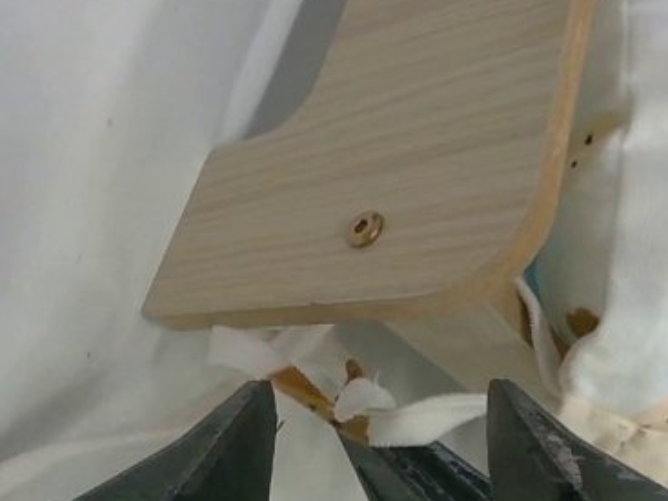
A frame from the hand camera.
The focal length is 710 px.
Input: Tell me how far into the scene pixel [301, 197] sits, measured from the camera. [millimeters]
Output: 234mm.
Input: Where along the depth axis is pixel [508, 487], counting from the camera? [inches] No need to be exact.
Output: 5in.
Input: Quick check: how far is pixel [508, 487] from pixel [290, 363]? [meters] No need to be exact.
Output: 0.10m.
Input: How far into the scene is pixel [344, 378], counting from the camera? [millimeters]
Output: 203mm.
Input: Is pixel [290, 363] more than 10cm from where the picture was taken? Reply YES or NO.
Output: YES.
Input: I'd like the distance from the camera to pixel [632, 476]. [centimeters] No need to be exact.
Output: 9cm.
